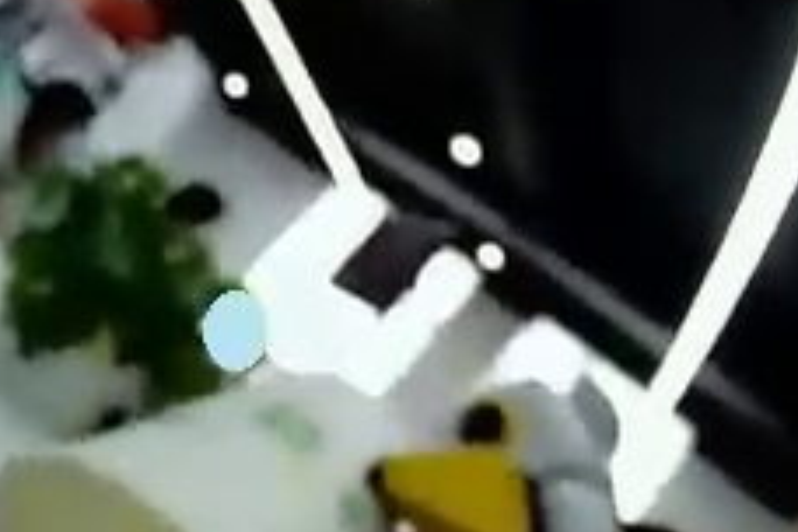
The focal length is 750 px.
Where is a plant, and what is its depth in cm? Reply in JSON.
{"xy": [117, 278], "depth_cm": 73.5}
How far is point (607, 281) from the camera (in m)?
4.296
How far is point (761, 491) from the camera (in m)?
4.528
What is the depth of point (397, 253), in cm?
242.0
